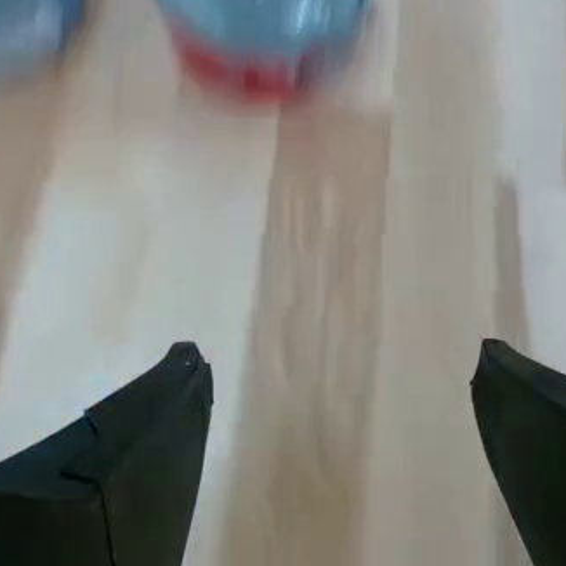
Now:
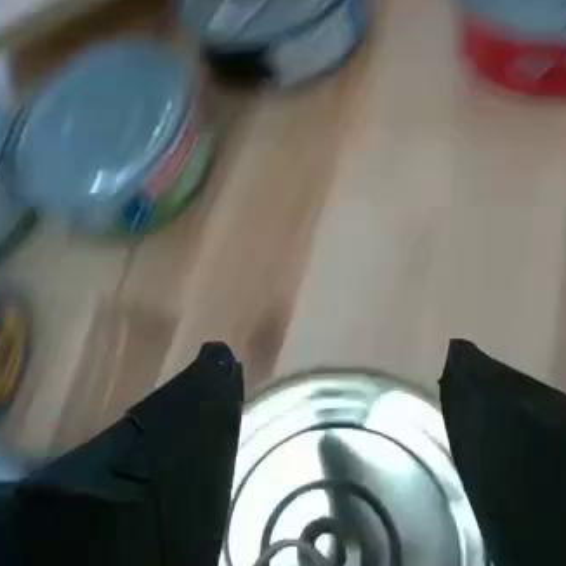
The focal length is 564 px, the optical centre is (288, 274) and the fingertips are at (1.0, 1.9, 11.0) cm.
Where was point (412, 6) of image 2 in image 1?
out of view
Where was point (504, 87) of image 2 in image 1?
[209, 92]
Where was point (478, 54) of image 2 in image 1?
[185, 57]
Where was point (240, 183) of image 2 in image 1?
out of view
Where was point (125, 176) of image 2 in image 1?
out of view
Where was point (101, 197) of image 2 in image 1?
out of view
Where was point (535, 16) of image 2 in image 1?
[230, 29]
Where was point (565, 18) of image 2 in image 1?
[255, 34]
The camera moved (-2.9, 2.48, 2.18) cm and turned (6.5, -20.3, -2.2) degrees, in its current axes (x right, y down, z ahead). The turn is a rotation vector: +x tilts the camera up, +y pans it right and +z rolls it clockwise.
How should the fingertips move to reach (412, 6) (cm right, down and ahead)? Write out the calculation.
Match in image 1: out of view, so can't triangulate
Estimated depth ≈ 25.7 cm
Right of the camera = (x − centre x) × depth / focal length = (412 − 288) × 25.7 / 564 = 5.7 cm
Down from the camera = (y − centre y) × depth / focal length = (6 − 274) × 25.7 / 564 = -12.2 cm
Offset = (right, down, depth) − fingertips = (5.7, -12.2, 25.7) − (1.0, 1.9, 11.0) = (4.7, -14.1, 14.7) cm
Between the fingers? no
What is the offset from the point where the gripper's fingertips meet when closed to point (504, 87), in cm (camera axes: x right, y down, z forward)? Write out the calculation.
Match in image 1: (209, 92)
Lens distortion: small
With the camera's turn undone = (209, 92) rotated by (-6.5, 20.3, 2.2) degrees = (417, 160)
Shift in x = 417 − 504 = -87 px
Pixels from centre = 417 − 288 = 129 px
Depth = (focal length × move right − pixels from centre × move ahead) / shift = (564 × (-2.9) − 129 × 2.18) / (-87) = (-1635.6 − 281.22) / (-87) = -1916.82 / (-87) = 22.0 cm
Right of the camera = (x − centre x) × depth / focal length = (504 − 288) × 22.0 / 564 = 8.4 cm
Down from the camera = (y − centre y) × depth / focal length = (87 − 274) × 22.0 / 564 = -7.3 cm
Offset = (right, down, depth) − fingertips = (8.4, -7.3, 22.0) − (1.0, 1.9, 11.0) = (7.4, -9.2, 11.0) cm
Between the fingers? no
